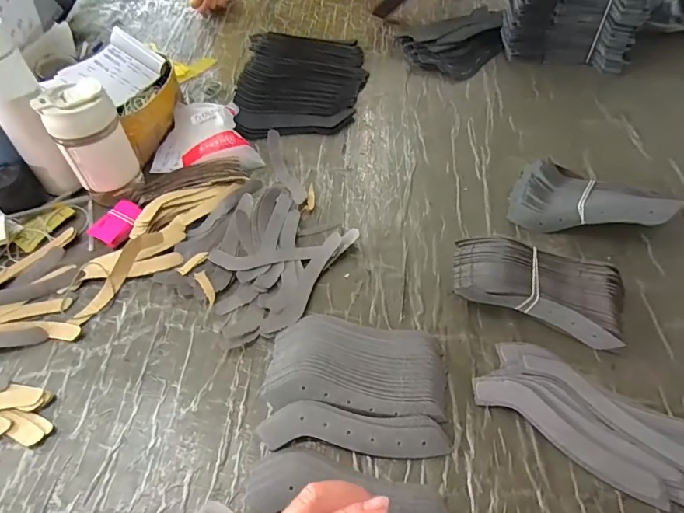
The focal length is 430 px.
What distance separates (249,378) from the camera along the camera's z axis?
44.4cm

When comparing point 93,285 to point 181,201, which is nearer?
point 93,285

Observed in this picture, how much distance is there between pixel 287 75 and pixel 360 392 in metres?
0.56

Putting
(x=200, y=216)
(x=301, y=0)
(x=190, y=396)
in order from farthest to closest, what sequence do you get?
(x=301, y=0) > (x=200, y=216) > (x=190, y=396)

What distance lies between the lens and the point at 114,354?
45.7 cm

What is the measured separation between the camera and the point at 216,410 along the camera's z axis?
1.386 ft

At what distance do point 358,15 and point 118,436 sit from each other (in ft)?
2.98

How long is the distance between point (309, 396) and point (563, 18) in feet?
2.51

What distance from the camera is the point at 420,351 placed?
44.0 cm

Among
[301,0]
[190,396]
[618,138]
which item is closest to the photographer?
[190,396]

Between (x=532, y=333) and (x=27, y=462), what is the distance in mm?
513

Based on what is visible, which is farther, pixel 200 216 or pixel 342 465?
pixel 200 216

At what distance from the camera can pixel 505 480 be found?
15.12 inches

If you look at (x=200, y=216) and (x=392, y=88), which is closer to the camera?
(x=200, y=216)

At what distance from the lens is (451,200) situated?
0.60 metres

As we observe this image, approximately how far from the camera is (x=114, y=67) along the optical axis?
66.3 cm

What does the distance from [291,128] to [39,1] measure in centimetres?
52.2

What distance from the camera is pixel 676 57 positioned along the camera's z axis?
0.81 meters

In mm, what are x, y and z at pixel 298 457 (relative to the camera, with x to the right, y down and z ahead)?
(-41, 182, 392)

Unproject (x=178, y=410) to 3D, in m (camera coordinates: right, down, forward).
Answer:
(-0.162, 0.152, 0.421)

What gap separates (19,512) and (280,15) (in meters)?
0.96

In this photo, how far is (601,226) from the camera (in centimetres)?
56.5

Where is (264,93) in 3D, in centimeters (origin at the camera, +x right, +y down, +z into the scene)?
(-13.1, -27.2, 72.1)
